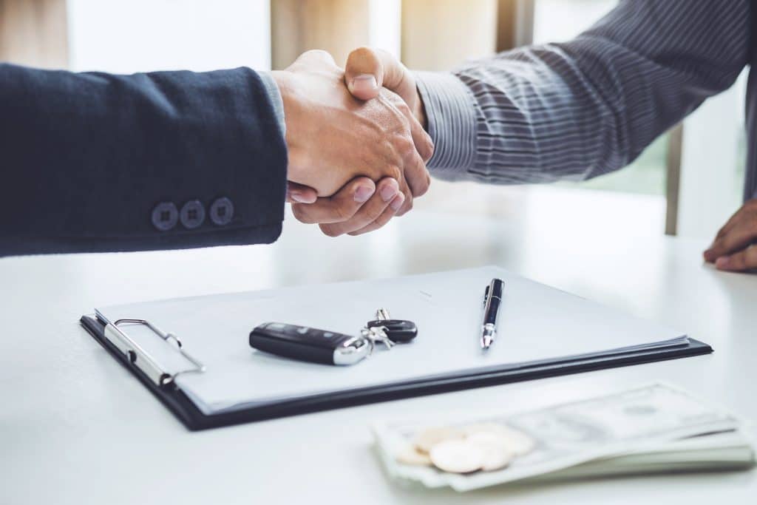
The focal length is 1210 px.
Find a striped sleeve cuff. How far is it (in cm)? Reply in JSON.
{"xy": [449, 123], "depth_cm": 97.4}
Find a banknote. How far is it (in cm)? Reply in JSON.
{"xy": [563, 435], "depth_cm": 50.8}
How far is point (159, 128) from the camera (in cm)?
63.5
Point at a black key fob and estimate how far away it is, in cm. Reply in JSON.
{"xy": [310, 344], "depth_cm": 59.4}
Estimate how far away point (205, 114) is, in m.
0.65
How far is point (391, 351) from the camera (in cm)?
61.9
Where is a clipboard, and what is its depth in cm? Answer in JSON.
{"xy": [352, 397], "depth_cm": 56.8}
